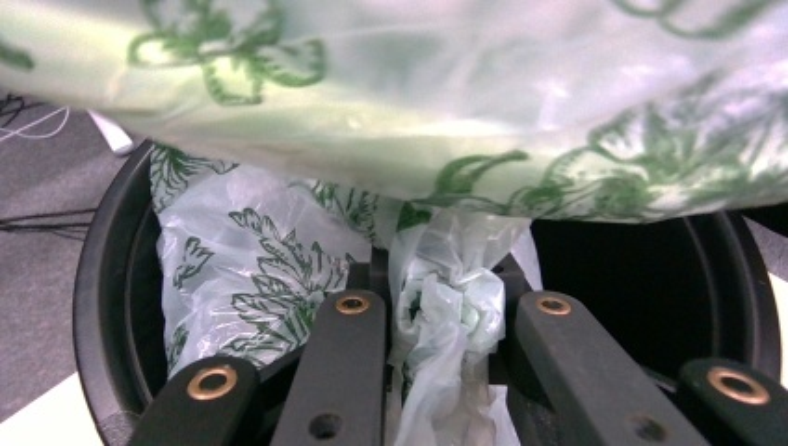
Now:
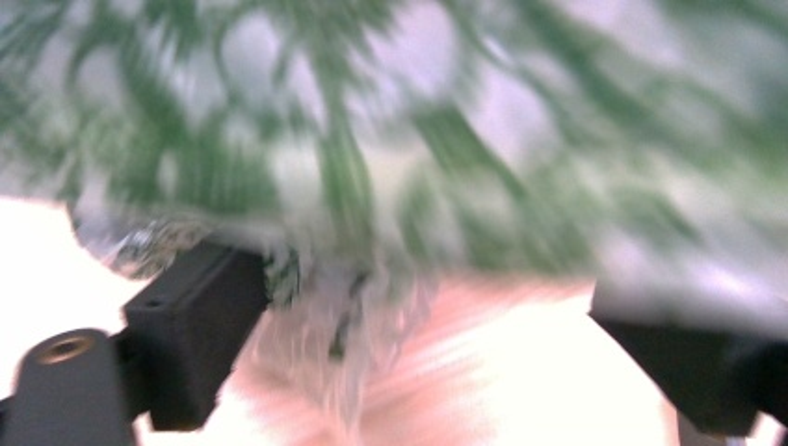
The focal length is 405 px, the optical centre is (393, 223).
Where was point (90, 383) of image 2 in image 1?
on the gripper
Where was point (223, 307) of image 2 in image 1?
on the gripper
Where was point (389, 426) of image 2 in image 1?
out of view
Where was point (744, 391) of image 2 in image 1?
on the gripper
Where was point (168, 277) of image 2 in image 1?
on the gripper
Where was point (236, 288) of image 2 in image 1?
on the gripper
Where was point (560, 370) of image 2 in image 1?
out of view
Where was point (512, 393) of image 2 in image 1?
out of view
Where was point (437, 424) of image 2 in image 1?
out of view
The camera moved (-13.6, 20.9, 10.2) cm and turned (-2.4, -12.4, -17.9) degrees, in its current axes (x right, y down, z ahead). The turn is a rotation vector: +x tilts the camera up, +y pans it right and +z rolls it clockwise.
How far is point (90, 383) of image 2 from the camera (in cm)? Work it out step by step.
Match in image 1: it moves with the camera, so can't triangulate
Depth by eye ~ 5.4 cm
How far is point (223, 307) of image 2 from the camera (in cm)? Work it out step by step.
Match in image 1: it moves with the camera, so can't triangulate
Depth by eye ~ 7.6 cm
